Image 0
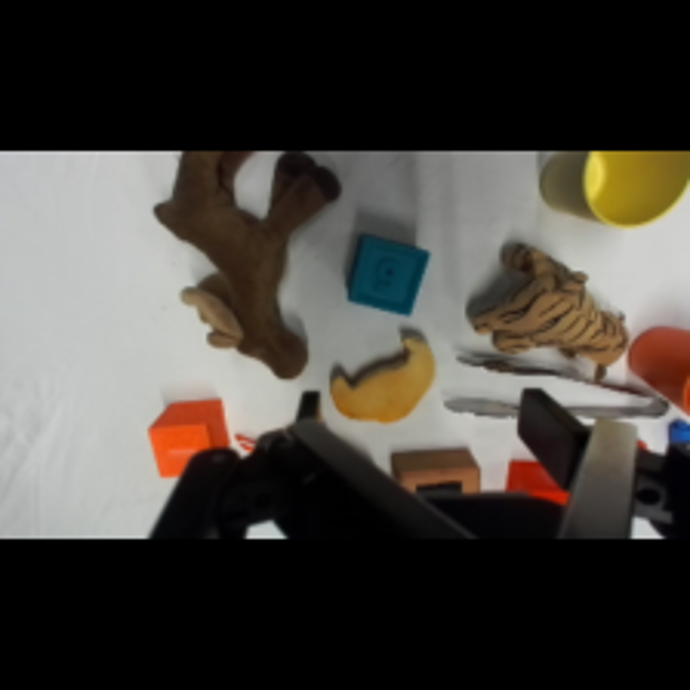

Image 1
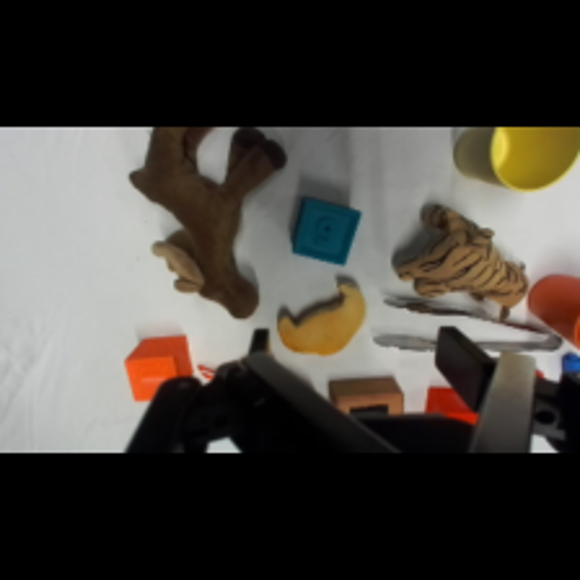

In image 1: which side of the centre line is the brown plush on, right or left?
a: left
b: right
b
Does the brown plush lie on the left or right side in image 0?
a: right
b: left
a
